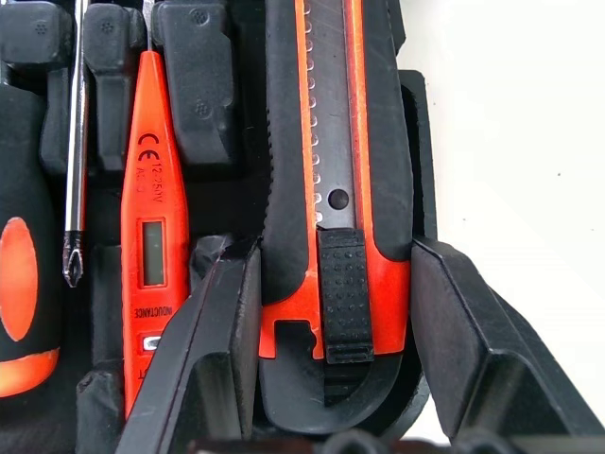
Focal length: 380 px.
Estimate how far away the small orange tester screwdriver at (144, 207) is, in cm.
9.9
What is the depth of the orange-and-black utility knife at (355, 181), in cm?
10.1
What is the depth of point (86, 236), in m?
0.107
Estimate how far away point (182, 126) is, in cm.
10.3
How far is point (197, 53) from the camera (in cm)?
10.7
